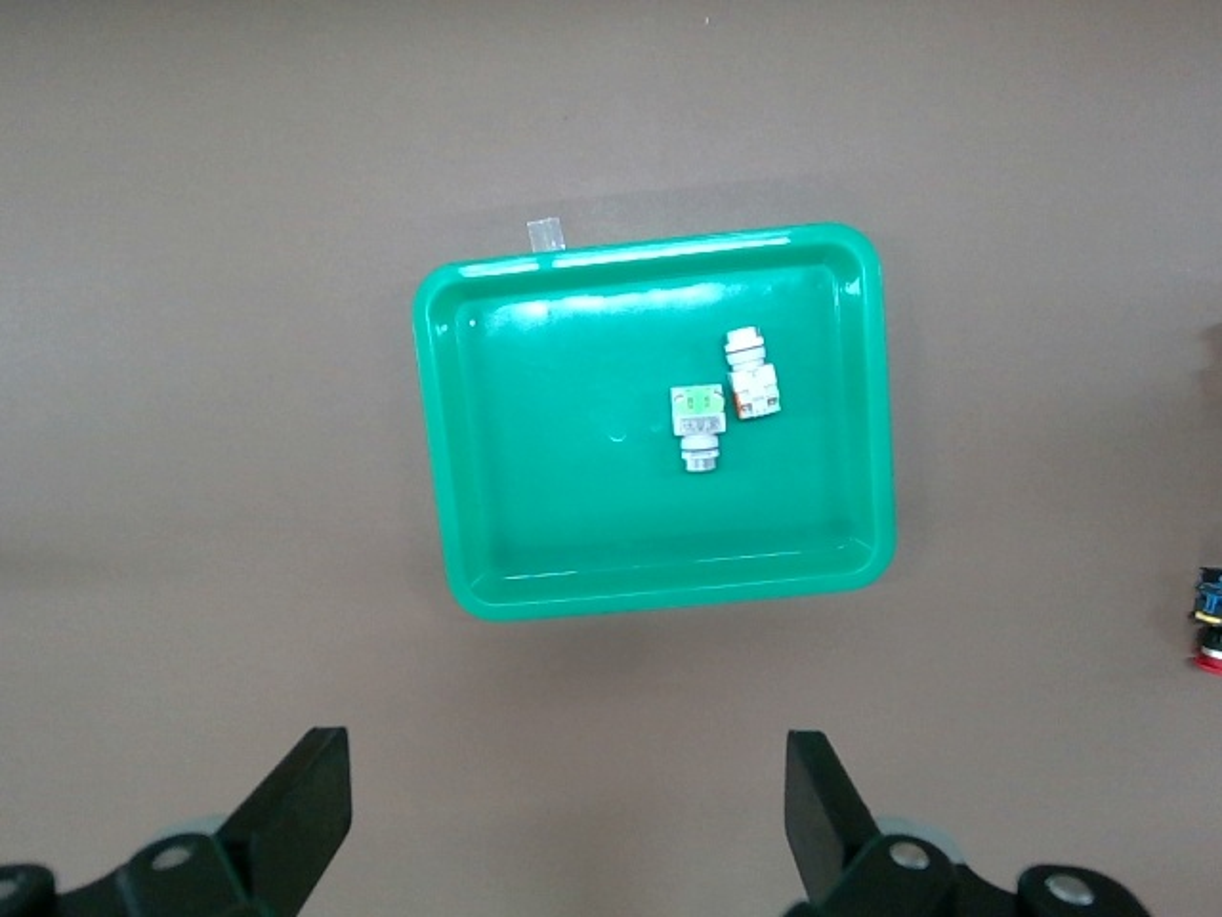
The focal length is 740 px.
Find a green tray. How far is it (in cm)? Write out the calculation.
Pixel: (554, 354)
Edges: (429, 450), (887, 400)
Size in the image = √((887 − 429)² + (450 − 400)²) = 461 px
Physical size ≈ 32.9 cm
Distance = focal length × physical size / size in the image = 740 × 32.9 / 461 = 52.8 cm
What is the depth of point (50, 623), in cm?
60.2
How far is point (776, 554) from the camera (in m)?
0.570
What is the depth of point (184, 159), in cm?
54.1
